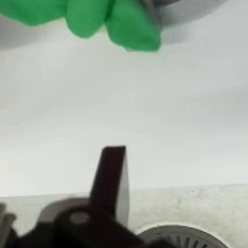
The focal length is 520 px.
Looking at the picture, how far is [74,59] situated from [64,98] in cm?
2.9

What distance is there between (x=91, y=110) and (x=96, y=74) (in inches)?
1.02

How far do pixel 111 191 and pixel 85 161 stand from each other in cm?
22.3

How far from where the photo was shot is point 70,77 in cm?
32.0

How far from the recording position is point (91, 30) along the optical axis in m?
0.268

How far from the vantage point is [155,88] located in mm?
307

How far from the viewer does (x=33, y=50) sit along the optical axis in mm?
317

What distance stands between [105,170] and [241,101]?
0.567 ft

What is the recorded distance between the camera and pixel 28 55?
320 millimetres

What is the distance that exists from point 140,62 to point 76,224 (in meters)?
0.196

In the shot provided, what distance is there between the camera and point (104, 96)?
1.051 ft

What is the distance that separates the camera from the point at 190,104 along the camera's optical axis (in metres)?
0.306

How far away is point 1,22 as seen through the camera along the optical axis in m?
0.314

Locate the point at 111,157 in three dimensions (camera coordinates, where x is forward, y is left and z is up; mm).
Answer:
(147, 3, -9)

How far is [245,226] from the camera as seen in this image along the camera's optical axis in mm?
988

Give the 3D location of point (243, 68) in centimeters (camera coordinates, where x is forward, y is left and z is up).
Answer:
(28.4, -6.6, 3.1)

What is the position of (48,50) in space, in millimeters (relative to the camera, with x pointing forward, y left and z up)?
(314, 44, 44)
